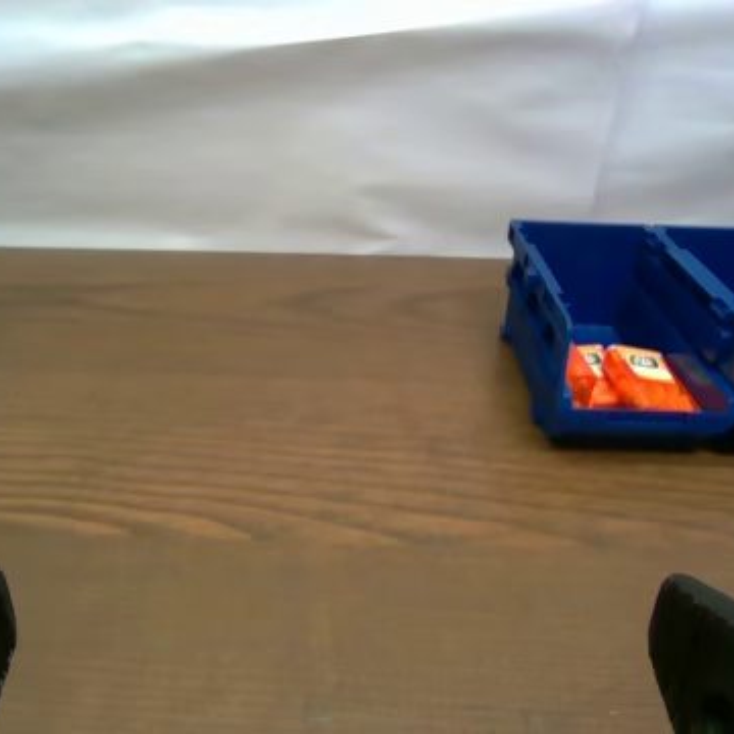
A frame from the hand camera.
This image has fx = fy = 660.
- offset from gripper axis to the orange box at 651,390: right 6.8in, down 4.1in
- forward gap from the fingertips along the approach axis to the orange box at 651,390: 10.6in
